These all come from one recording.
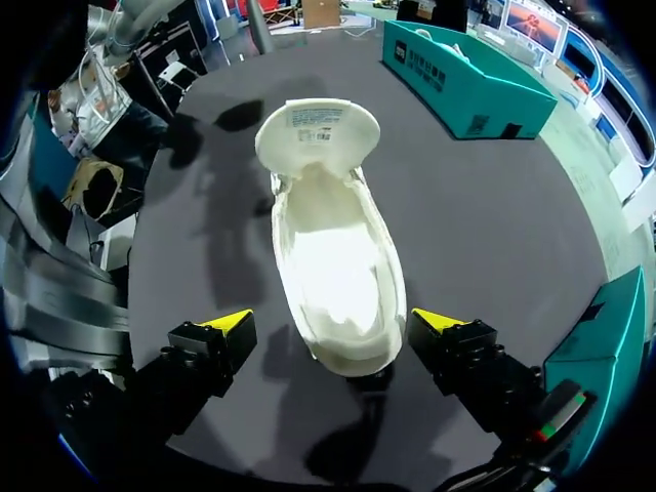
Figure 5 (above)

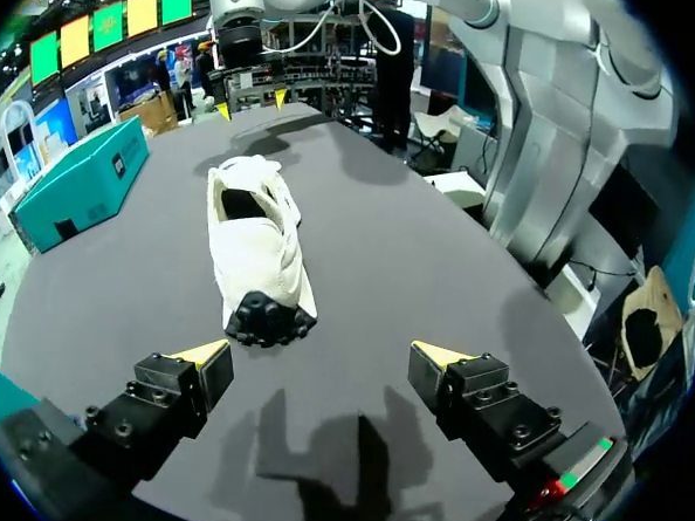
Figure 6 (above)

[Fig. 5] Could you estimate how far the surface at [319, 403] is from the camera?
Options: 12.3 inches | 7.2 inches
7.2 inches
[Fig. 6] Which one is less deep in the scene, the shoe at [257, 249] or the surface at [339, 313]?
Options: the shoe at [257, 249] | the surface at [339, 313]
the shoe at [257, 249]
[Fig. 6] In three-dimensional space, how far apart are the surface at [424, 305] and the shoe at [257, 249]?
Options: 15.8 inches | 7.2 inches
7.2 inches
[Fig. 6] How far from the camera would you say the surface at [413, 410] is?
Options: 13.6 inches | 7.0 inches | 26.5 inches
7.0 inches
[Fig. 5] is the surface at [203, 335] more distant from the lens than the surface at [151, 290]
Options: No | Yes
No
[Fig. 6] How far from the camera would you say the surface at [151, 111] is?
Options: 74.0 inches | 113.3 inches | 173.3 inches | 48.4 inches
74.0 inches
